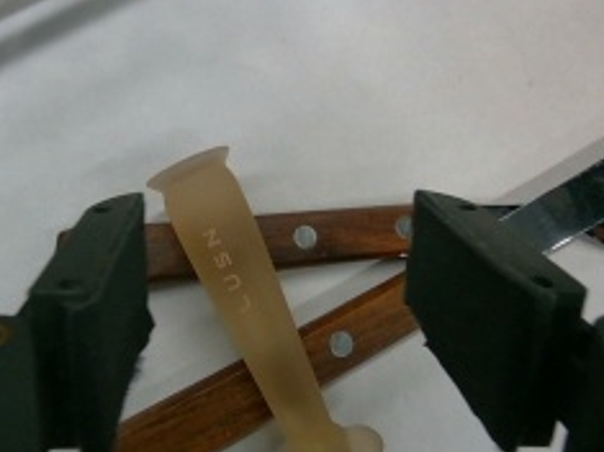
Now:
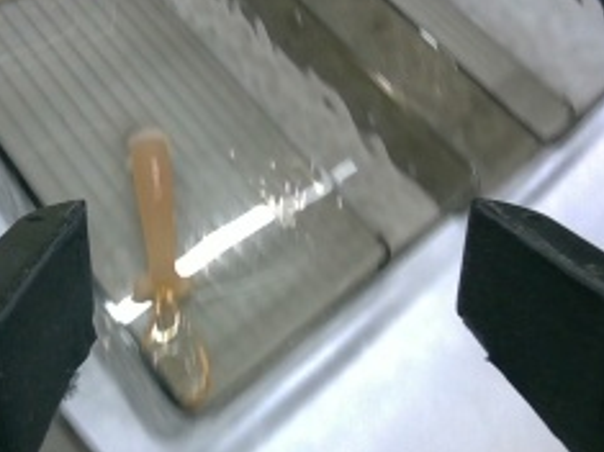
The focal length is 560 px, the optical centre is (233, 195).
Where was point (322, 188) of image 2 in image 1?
out of view
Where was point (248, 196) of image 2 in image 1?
out of view
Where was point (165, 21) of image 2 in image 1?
out of view
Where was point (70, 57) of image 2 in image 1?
out of view
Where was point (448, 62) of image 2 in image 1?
out of view
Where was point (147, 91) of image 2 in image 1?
out of view
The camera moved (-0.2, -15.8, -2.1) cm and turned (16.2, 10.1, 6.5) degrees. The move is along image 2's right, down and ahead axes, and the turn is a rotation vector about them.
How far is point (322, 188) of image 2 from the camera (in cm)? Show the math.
In image 1: out of view, so can't triangulate
Depth by eye ≈ 29.8 cm
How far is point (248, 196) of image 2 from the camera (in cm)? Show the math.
In image 1: out of view, so can't triangulate
Depth by eye ≈ 28.6 cm
